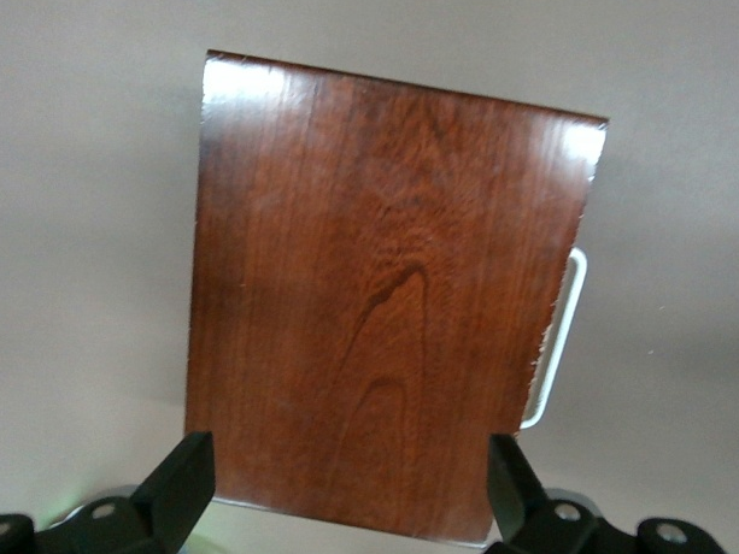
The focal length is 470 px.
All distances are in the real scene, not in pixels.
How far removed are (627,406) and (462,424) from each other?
0.33 m

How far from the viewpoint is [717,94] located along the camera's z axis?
1.529ft

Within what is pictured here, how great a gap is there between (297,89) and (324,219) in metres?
0.09

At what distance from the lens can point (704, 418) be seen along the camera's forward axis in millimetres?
556

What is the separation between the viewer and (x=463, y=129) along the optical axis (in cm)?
29.7

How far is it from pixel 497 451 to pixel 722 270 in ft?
1.70

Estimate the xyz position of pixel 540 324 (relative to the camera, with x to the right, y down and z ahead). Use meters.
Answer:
(0.121, 0.034, 0.327)

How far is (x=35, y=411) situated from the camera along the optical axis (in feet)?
2.09

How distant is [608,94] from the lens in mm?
475

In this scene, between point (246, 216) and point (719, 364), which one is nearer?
point (246, 216)

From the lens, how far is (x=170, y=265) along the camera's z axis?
1.856 feet

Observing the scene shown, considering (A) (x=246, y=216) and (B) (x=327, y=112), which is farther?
(A) (x=246, y=216)

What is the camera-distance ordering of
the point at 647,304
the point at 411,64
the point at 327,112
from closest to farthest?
the point at 327,112 < the point at 411,64 < the point at 647,304

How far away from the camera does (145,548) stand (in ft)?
0.28

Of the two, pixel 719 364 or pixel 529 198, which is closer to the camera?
pixel 529 198

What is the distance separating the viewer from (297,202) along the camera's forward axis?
31.8 centimetres

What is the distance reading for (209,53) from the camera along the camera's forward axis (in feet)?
0.98

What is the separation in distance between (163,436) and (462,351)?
1.581ft

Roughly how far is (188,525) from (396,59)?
46.8 centimetres

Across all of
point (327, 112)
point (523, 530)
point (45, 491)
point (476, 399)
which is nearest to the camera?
point (523, 530)

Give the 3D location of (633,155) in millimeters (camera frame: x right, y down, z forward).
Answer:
(280, -129, 488)

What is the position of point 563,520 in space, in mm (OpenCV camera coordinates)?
(42, 53, 100)

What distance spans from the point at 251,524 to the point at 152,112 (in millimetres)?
555
